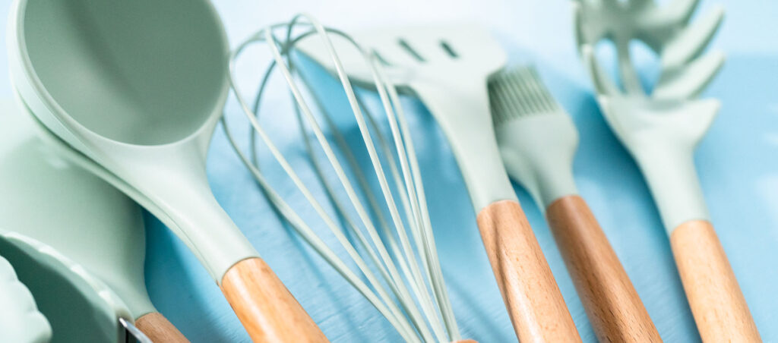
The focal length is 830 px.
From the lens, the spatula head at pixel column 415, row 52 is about 0.454 meters away.
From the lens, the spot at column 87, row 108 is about 0.357 meters away.
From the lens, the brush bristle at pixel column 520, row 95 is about 0.445 meters away.
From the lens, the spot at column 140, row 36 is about 0.375 meters away.
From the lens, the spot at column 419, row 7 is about 0.520 meters away.
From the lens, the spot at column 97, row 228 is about 0.356 meters away.
